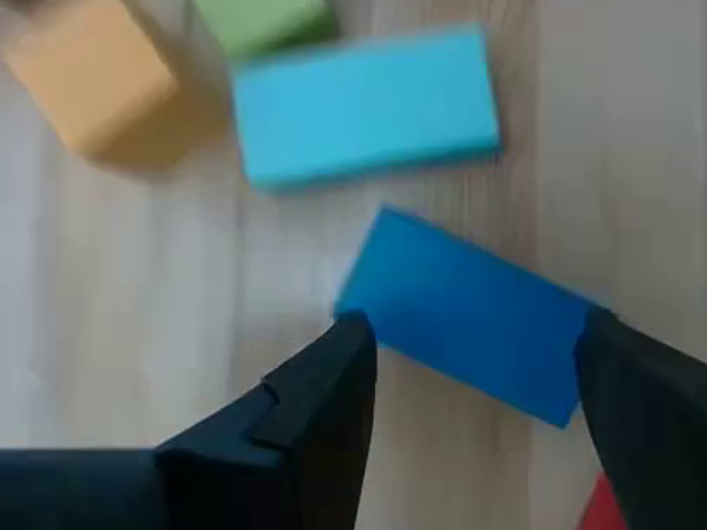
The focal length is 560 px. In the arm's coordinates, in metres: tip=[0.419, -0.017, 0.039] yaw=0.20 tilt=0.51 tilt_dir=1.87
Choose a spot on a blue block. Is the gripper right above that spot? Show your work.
Blue block: at (480, 320)
Where the gripper would land: (472, 339)
Gap right in the image ~ 0.002 m
Gap up in the image ~ 0.005 m
Image right, in the arm's axes = (cos(yaw), sin(yaw)) = (cos(0.20), sin(0.20)) = (0.980, 0.199)
Image up, in the arm's axes = (-sin(yaw), cos(yaw)) = (-0.199, 0.980)
Move = gap right * image right + gap up * image up = 0.002 * (0.980, 0.199) + 0.005 * (-0.199, 0.980) = (0.001, 0.005) m
New position = tip + move = (0.419, -0.017) + (0.001, 0.005) = (0.420, -0.012) m
Distance to move = sqrt(0.001**2 + 0.005**2) = 0.005 m
Lined up (within 0.02 m)? 0.005 < 0.02, so yes
